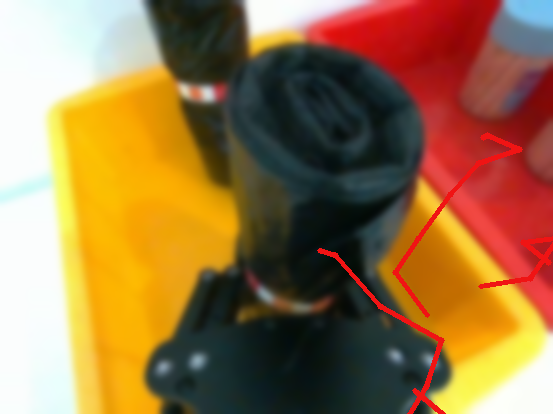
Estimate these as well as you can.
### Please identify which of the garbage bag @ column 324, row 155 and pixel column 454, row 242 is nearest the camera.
the garbage bag @ column 324, row 155

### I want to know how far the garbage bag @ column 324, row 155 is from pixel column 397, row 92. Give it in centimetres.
about 2.6 cm

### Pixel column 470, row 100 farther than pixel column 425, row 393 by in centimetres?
about 19.2 cm

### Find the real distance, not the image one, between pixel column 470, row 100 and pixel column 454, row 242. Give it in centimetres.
about 19.2 cm

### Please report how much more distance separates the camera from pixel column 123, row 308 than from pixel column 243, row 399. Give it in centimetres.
about 9.3 cm

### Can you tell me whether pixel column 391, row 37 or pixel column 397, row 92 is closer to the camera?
pixel column 397, row 92

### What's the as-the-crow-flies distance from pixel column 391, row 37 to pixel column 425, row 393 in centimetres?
about 27.8 cm

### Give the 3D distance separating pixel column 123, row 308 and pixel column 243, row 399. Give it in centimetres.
about 11.8 cm

